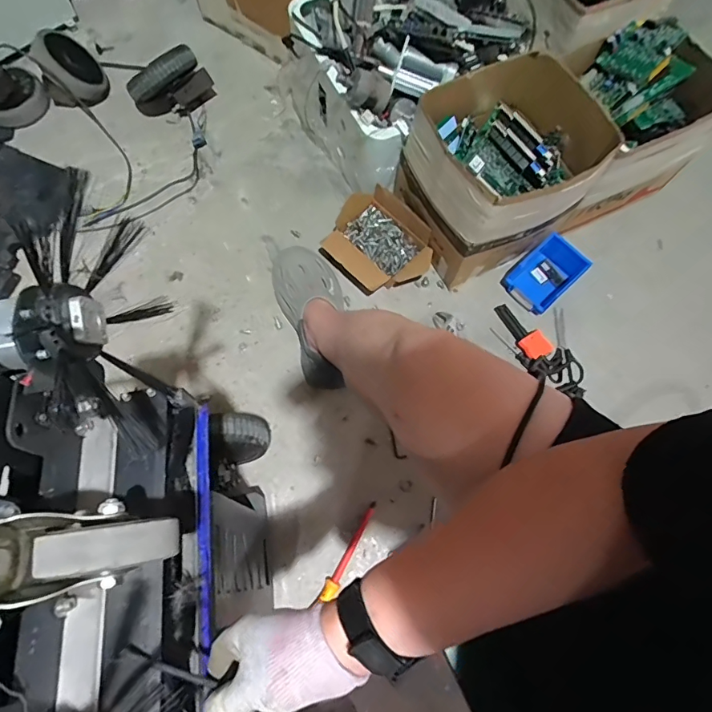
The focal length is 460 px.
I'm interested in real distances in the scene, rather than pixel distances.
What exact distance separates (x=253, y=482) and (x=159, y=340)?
34.3 centimetres

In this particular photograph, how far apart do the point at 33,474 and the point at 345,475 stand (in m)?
0.533

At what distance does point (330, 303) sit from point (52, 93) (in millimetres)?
806

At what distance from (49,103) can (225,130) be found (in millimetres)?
390

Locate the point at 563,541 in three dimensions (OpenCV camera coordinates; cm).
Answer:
(15.0, 13.4, 33.1)

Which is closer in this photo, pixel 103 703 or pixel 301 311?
pixel 103 703

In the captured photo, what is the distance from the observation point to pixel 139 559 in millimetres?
327

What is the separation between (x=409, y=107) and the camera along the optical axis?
0.823 metres

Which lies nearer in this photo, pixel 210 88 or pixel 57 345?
pixel 57 345

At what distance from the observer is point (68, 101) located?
39.84 inches

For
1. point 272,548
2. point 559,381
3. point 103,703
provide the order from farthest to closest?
1. point 559,381
2. point 272,548
3. point 103,703

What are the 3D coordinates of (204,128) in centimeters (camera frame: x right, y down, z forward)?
(-34.5, -51.6, 104.3)

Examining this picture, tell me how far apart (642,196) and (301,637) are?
111.3cm

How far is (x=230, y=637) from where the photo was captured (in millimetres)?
379

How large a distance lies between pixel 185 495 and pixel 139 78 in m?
0.911

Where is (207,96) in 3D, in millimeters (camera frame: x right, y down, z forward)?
(-347, -606, 1073)

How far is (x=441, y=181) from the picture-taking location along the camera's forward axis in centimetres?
77.0

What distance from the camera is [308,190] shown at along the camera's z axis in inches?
40.50

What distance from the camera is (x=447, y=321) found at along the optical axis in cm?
94.7

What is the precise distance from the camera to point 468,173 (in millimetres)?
740

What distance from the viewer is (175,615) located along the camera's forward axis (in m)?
0.418

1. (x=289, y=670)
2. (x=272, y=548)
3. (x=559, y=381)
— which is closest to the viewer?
(x=289, y=670)
